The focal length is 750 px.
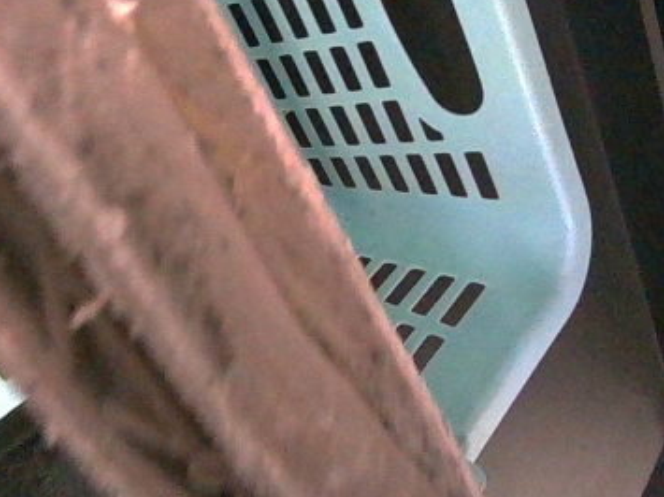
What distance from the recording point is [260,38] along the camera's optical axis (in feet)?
1.071

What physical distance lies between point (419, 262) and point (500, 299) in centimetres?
4.7

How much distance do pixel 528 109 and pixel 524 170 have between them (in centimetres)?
3.1

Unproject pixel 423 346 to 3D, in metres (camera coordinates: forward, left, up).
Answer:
(0.315, -0.039, -0.041)

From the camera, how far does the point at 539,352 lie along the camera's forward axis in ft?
0.979

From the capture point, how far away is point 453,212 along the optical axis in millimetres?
332

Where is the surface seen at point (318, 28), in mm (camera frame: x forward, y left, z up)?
(306, 5, 91)

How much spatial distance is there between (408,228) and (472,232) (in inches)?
1.33

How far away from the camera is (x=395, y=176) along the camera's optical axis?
1.114 ft

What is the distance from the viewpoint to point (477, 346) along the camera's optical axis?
30.2cm

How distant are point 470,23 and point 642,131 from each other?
46.1 centimetres

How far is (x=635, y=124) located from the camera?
659 millimetres

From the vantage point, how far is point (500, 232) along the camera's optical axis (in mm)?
321

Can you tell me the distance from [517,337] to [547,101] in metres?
0.093

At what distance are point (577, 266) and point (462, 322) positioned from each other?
0.054 meters

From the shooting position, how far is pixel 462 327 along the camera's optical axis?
0.311 metres

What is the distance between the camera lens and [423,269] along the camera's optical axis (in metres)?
0.341

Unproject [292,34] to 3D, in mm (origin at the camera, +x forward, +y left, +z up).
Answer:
(316, 17, 92)
